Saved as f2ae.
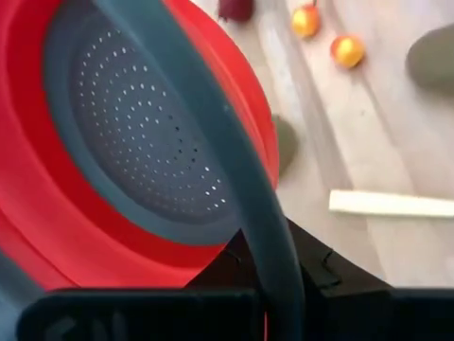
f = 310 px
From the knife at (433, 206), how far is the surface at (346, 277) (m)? Approximately 0.224 m
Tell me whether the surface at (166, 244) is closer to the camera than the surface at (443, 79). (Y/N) Y
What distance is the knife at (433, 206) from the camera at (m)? Approximately 0.235 m
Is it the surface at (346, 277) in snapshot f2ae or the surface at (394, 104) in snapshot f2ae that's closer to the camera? The surface at (346, 277) in snapshot f2ae
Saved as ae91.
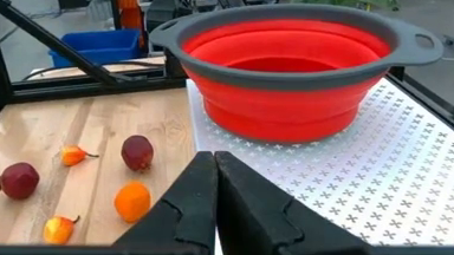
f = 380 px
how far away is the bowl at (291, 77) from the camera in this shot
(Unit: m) Approximately 0.261 m
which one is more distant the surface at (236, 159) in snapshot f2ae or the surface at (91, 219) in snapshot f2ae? The surface at (91, 219) in snapshot f2ae
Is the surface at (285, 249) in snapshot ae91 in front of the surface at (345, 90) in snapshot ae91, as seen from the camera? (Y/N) Y
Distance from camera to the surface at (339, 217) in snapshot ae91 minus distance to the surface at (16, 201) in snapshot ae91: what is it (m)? Approximately -0.215 m
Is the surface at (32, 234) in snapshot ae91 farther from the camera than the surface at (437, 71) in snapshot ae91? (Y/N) N
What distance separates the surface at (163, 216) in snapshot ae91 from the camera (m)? Approximately 0.067 m
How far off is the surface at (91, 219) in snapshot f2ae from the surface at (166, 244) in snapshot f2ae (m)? Approximately 0.051 m
